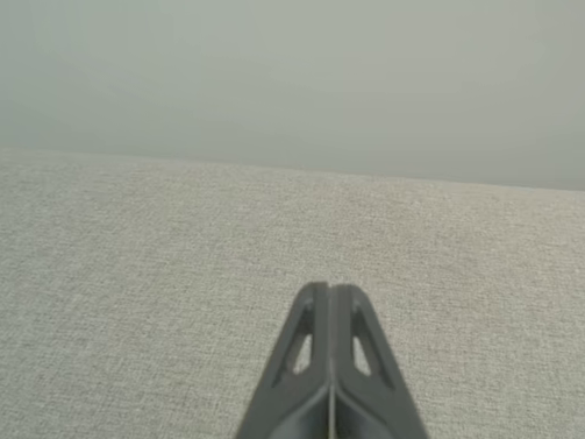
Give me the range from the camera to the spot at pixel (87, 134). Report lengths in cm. 76.0 centimetres.
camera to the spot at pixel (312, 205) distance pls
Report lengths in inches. 16.1 inches.
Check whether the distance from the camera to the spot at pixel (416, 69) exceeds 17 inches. Yes.
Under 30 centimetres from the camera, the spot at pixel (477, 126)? No.
